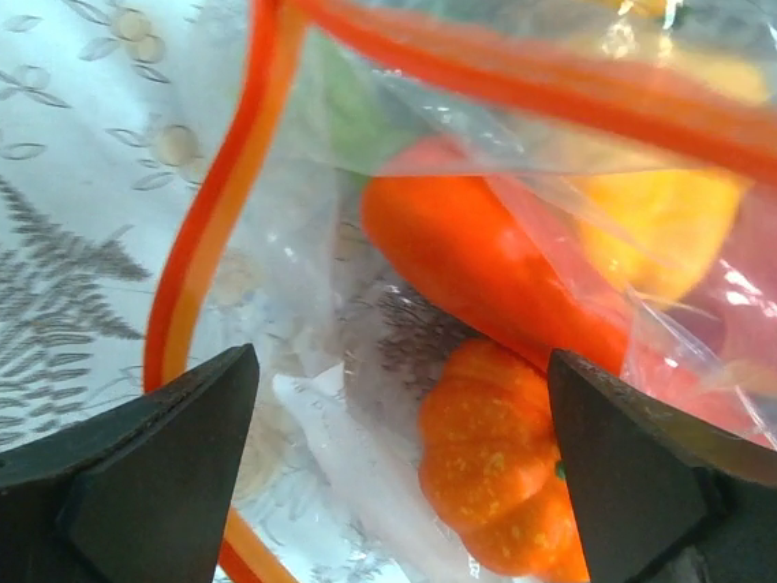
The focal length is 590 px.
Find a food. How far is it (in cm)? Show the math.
Location: (496, 493)
Edges: (464, 344), (514, 575)
Size in pixels = sqrt((514 - 464)**2 + (575 - 344)**2) = 236 px
Real size ~ 6.8 cm
Distance from the camera = focal length * real size / size in pixels = 590 * 6.8 / 236 = 17.0 cm
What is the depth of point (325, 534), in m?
0.207
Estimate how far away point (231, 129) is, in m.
0.186
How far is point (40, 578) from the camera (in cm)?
6.3
